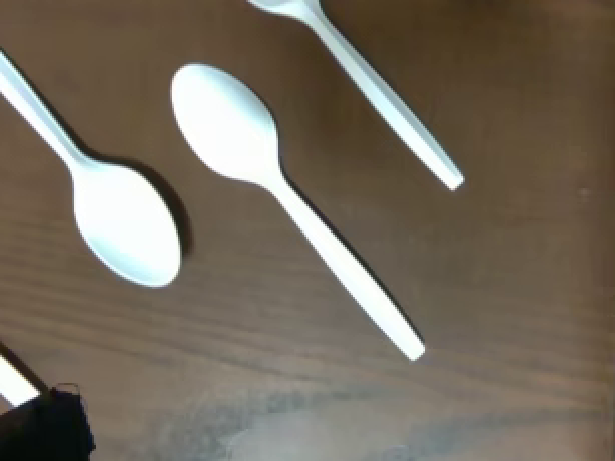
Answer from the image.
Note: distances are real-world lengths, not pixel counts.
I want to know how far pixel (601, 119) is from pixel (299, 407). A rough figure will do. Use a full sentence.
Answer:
A string stretched from pixel (601, 119) to pixel (299, 407) would measure 8in.
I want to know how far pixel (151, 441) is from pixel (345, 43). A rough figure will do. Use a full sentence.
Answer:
A string stretched from pixel (151, 441) to pixel (345, 43) would measure 8in.
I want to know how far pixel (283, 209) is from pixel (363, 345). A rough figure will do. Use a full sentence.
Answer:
A string stretched from pixel (283, 209) to pixel (363, 345) would measure 3in.
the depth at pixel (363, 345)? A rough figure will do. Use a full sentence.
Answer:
From the viewpoint of this photo, pixel (363, 345) is 12in away.
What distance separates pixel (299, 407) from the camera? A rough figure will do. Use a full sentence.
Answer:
The depth of pixel (299, 407) is 12in.
